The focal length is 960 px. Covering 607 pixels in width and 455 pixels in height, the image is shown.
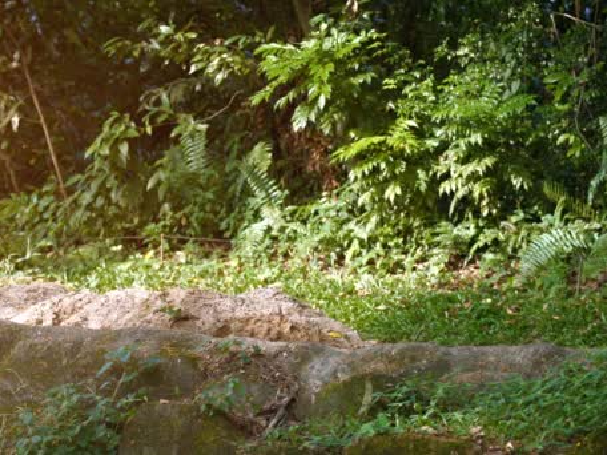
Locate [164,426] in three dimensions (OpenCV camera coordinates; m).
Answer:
(-0.54, 0.78, 3.74)

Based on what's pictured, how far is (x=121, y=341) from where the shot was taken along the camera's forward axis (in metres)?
4.50

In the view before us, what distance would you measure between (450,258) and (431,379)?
4.09 metres

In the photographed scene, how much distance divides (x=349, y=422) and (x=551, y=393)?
29.0 inches

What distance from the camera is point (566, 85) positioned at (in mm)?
7559

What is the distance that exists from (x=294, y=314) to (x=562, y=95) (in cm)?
351

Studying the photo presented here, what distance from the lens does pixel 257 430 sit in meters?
3.83

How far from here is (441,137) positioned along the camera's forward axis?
7.88 metres

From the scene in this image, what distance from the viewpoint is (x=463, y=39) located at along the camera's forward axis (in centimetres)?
813

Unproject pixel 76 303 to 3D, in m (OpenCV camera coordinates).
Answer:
(-1.40, 0.47, 5.93)

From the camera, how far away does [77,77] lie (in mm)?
11099

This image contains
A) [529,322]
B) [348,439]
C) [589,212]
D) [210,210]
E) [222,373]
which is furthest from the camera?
[210,210]

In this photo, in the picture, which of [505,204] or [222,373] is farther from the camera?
[505,204]

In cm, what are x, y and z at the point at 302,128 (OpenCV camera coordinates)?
(-1, -91, 880)

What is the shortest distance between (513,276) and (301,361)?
135 inches

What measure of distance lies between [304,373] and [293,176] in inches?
220

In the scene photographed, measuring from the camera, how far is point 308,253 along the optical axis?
8.23 m

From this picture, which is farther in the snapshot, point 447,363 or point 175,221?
point 175,221

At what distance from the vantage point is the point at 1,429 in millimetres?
4190

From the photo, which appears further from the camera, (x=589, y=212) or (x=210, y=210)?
(x=210, y=210)

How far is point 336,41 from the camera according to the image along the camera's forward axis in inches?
315

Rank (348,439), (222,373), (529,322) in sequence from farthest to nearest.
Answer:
1. (529,322)
2. (222,373)
3. (348,439)

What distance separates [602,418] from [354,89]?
17.2ft
